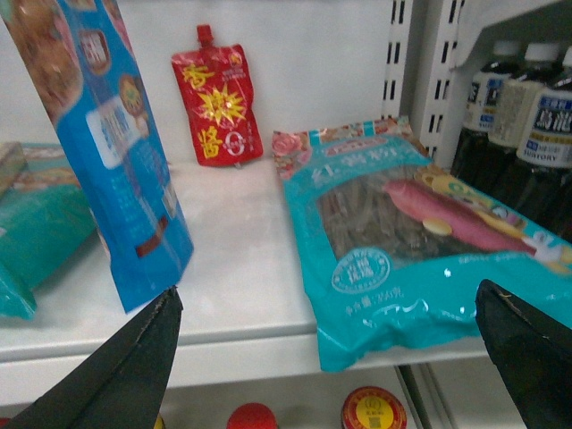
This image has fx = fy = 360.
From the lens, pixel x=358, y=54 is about 0.482 metres away.
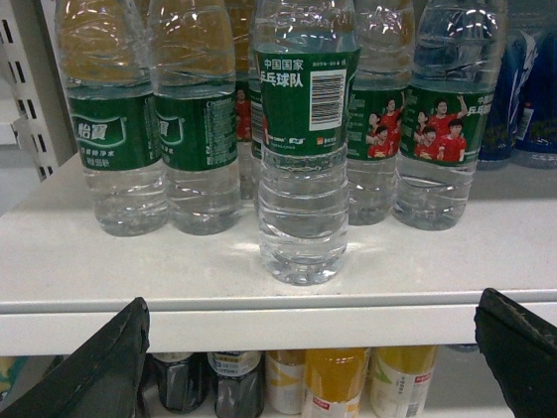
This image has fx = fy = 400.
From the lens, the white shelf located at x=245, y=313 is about 0.262 metres away.
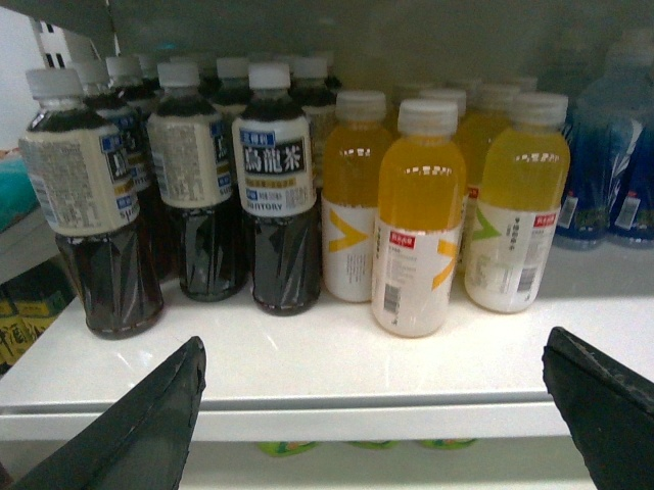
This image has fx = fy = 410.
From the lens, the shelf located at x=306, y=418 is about 0.286 metres away.
